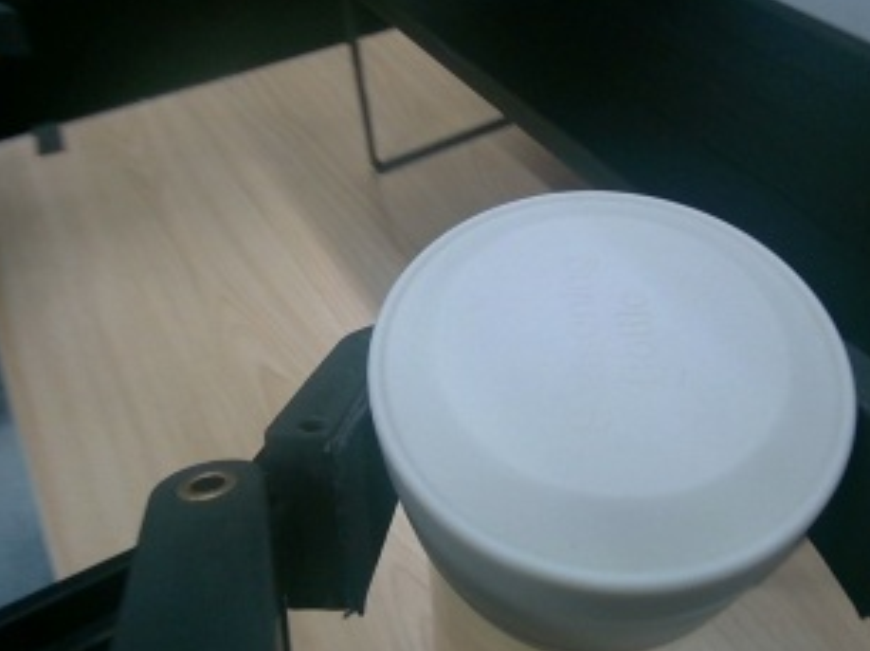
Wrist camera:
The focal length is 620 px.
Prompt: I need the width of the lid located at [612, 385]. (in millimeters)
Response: The lid located at [612, 385]: about 65 mm.

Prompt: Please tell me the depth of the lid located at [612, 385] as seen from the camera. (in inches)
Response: The camera is 3.2 in from the lid located at [612, 385].

